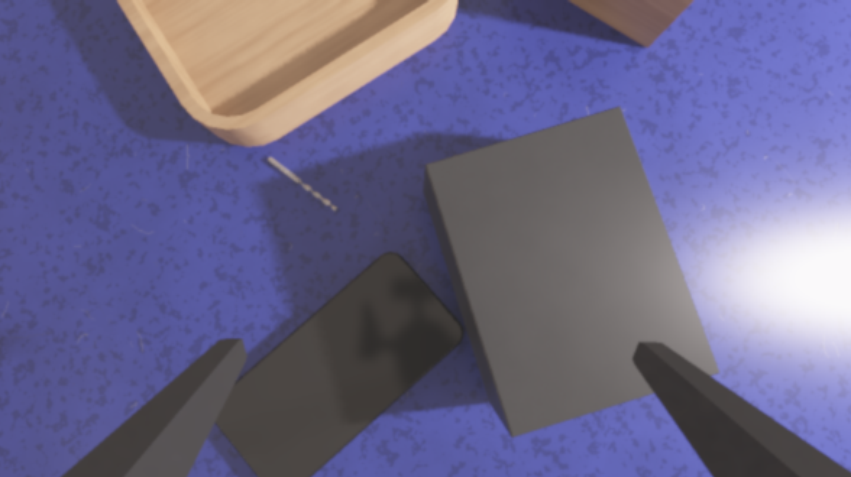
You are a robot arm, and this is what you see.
Query: Straight-line distance, gripper fingertips to the box at pixel (560, 269) (centimetres)?
Result: About 10.0 cm.
Query: How far is the phone displaced sideways from the gripper fingers (centimetres)?
Result: Left: 5.1 cm.
Query: Are the gripper and the surface at (553, 231) aligned to within 3 cm? True or false?
Result: False.
Query: Horizontal and vertical move so the jaws point at the drill bit (centimetres)?
Result: Left: 7.9 cm; up: 1.0 cm.
Query: pointing line of jaws within 4 cm of the surface at (430, 23)
True or false?
Result: False.
Query: How much approach distance remains between the fingertips and the phone (centimetres)?
Result: About 8.1 cm.
